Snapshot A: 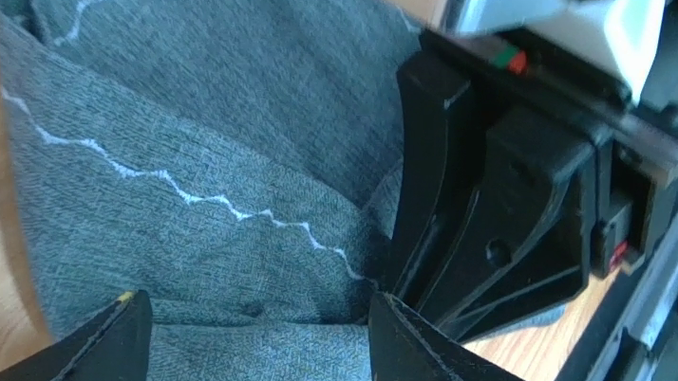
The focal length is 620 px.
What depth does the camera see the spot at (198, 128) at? 20.1 centimeters
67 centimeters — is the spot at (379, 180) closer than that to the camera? Yes
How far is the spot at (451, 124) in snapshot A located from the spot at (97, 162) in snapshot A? 10.5 centimeters
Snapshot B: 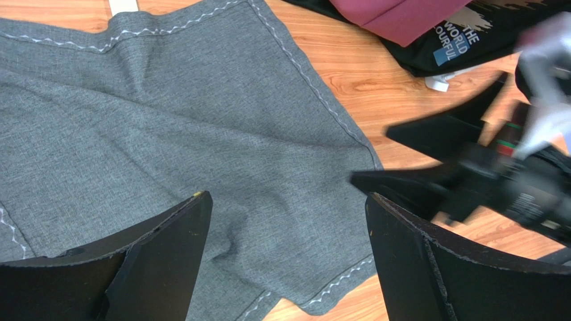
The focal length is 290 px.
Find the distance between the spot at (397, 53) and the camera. 50.7 centimeters
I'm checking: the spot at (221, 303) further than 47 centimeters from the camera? No
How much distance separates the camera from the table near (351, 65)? 48.4 centimeters
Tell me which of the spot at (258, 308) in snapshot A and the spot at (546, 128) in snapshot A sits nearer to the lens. The spot at (546, 128) in snapshot A
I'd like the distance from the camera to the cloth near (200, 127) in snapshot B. 37.0 centimeters
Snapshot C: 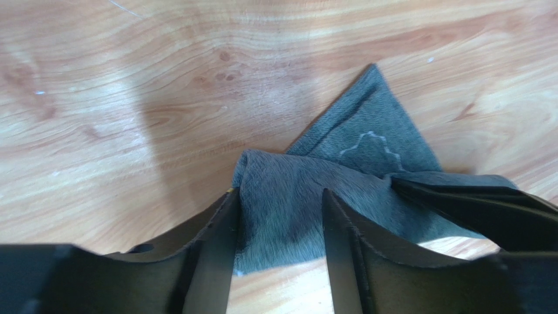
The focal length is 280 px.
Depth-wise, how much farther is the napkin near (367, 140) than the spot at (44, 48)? 7.1 centimeters
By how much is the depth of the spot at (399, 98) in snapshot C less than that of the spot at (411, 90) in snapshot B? 32.3 centimeters
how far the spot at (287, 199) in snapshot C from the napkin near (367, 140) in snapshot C 7.6 centimeters
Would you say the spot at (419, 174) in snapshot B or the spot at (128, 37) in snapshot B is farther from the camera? The spot at (128, 37) in snapshot B
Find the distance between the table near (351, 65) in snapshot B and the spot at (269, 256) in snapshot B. 33.1 centimeters
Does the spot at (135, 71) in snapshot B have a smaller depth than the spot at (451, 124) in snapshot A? No
